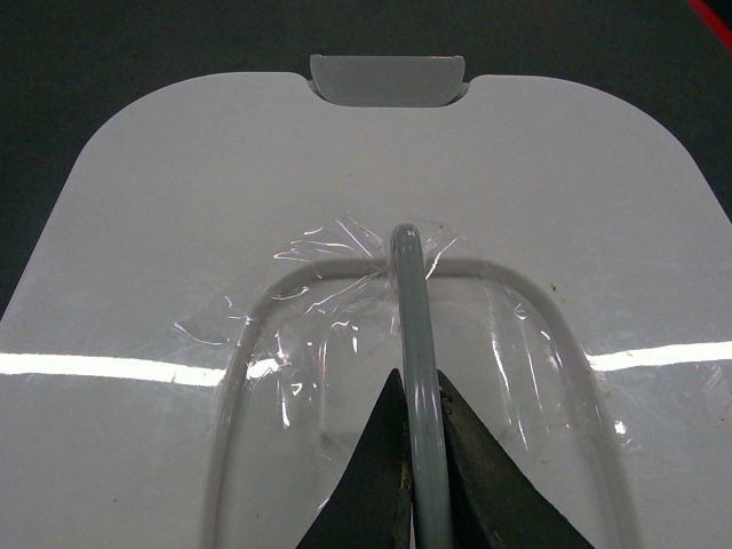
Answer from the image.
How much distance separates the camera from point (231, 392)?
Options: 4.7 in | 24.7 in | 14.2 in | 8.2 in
4.7 in
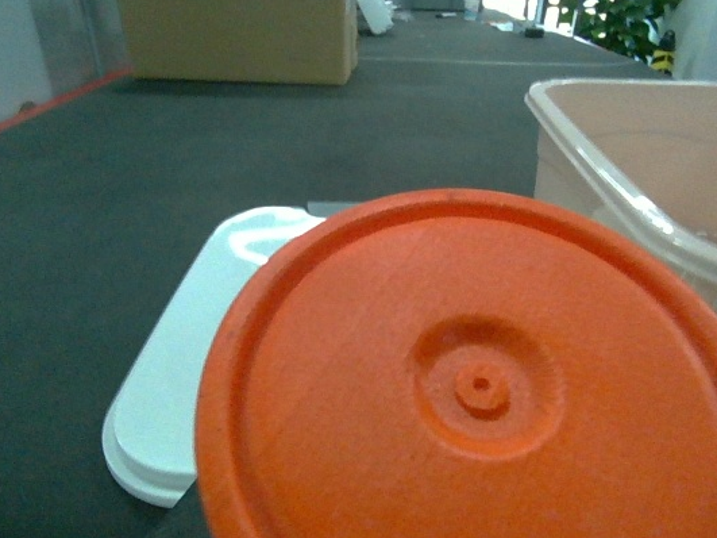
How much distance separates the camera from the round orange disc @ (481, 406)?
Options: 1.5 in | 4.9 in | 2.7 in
2.7 in
